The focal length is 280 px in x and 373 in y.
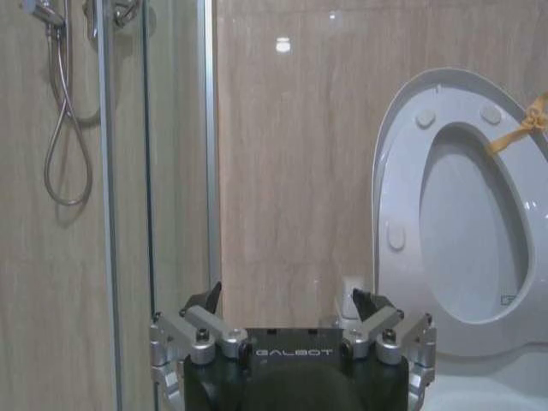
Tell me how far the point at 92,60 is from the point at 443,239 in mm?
1073

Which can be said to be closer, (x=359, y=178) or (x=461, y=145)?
(x=461, y=145)

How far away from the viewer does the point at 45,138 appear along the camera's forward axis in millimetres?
917

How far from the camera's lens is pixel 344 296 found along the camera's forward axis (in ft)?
2.444

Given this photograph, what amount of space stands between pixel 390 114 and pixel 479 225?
0.856ft

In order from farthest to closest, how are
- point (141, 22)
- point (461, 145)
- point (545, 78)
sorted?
point (545, 78), point (461, 145), point (141, 22)

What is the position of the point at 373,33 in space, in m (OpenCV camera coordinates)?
(0.305, -0.410, 0.848)

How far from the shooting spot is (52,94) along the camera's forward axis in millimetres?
912

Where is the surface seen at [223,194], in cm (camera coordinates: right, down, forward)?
(-15.9, -3.8, 86.6)

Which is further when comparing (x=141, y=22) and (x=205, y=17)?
(x=205, y=17)

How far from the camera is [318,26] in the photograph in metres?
0.855

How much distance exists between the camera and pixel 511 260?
1.819ft

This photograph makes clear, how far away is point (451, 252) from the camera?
585 mm

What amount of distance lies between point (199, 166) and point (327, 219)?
1.314ft

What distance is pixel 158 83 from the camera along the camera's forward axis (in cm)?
59.9

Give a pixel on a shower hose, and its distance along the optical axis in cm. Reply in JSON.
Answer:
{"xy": [64, 128], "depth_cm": 90.9}

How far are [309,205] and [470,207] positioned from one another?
0.412m

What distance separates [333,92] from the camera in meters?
0.856
